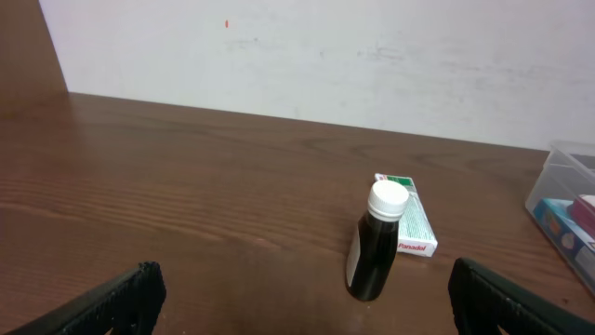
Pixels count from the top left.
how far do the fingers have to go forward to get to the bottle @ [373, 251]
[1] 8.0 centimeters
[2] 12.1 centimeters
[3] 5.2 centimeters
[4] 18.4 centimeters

2

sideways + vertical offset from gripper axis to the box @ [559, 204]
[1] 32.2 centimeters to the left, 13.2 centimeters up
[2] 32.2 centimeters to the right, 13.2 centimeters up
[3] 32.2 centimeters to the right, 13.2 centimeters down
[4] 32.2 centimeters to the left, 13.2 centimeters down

3

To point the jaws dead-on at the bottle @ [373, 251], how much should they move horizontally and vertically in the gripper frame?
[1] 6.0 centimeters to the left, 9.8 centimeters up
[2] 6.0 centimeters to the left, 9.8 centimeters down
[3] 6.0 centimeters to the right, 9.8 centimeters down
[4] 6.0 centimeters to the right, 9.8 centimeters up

3

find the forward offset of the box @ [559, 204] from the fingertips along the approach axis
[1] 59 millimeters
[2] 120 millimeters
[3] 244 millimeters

3

